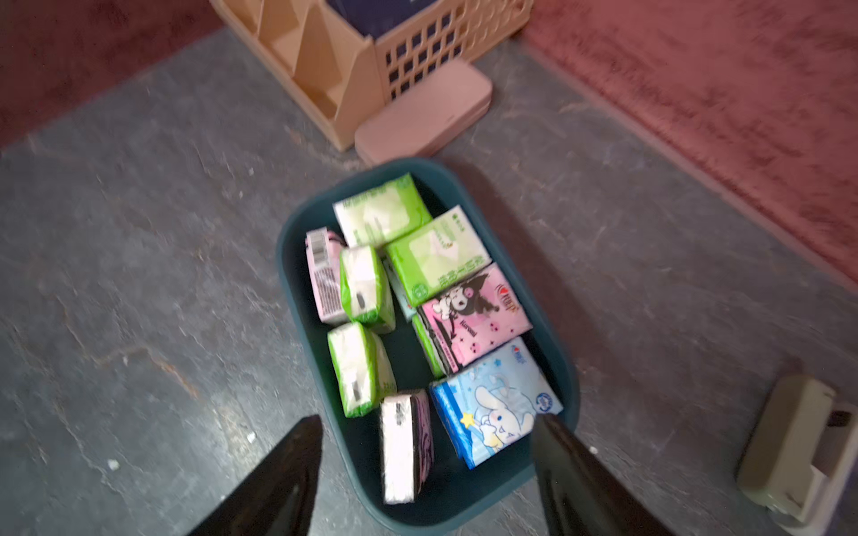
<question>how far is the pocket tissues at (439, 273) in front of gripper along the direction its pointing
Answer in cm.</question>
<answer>14.7 centimetres</answer>
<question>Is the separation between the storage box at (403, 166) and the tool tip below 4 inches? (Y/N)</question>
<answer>N</answer>
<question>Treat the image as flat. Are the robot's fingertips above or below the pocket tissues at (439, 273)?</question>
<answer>below</answer>
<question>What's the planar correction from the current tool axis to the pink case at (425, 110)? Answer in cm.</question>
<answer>0.1 centimetres to the left and 7.9 centimetres up</answer>
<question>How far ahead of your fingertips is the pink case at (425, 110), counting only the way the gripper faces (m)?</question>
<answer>0.305 metres</answer>
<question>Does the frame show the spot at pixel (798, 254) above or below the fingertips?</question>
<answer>above</answer>
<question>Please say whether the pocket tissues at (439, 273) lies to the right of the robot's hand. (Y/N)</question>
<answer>Y</answer>
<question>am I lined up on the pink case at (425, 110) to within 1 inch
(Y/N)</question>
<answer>N</answer>
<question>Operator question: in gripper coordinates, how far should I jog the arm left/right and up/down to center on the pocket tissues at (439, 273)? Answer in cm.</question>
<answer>1.0 centimetres to the right and 2.6 centimetres down</answer>
